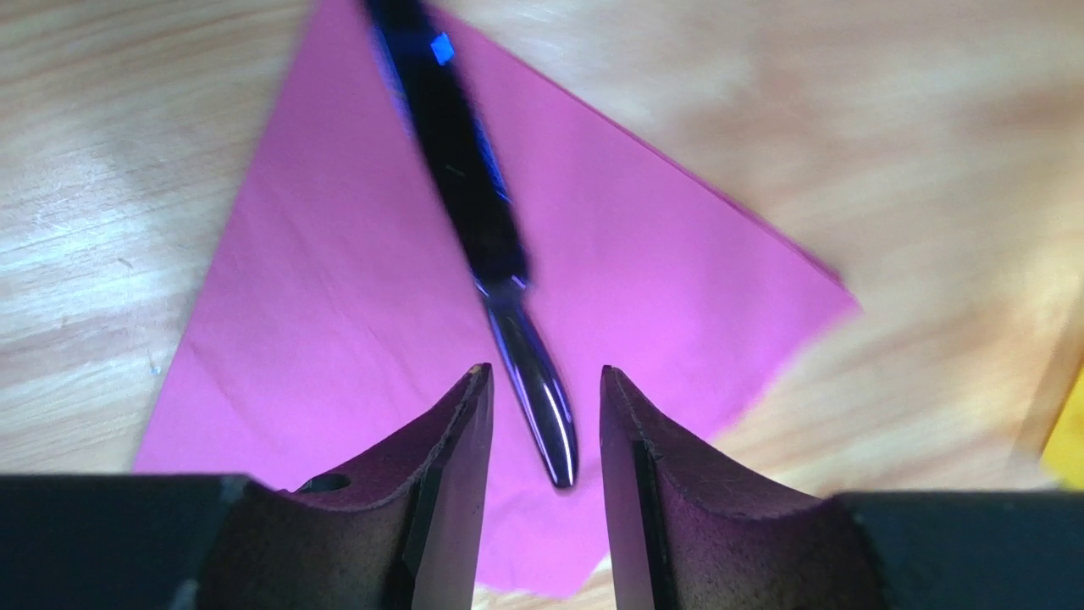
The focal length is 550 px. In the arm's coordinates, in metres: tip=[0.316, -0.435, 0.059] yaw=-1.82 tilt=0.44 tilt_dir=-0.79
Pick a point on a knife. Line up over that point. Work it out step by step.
Knife: pixel (416, 45)
Spot straight below the gripper: (519, 310)
Gap right in the image: about -0.026 m
Gap up in the image: about 0.080 m
Image right, in the arm's axes = (cos(yaw), sin(yaw)) = (cos(-1.82), sin(-1.82)) = (-0.247, -0.969)
Image up, in the arm's axes = (-sin(yaw), cos(yaw)) = (0.969, -0.247)
Move = gap right * image right + gap up * image up = -0.026 * (-0.247, -0.969) + 0.080 * (0.969, -0.247) = (0.084, 0.005) m
Target = tip + move = (0.316, -0.435) + (0.084, 0.005) = (0.400, -0.430) m
Length of the move = sqrt(0.084^2 + 0.005^2) = 0.084 m
Lined up before moving (within 0.02 m)? 0.084 >= 0.02, so no
